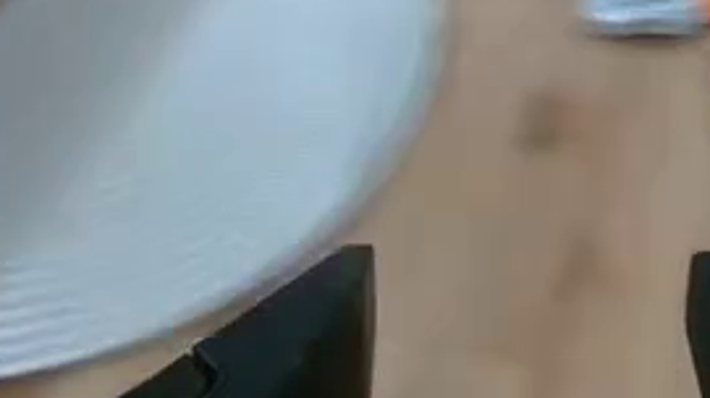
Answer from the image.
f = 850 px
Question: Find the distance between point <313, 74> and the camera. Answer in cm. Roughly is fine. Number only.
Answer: 35

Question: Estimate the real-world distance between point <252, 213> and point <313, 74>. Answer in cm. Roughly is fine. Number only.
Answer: 7

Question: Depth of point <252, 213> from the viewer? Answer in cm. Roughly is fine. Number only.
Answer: 31

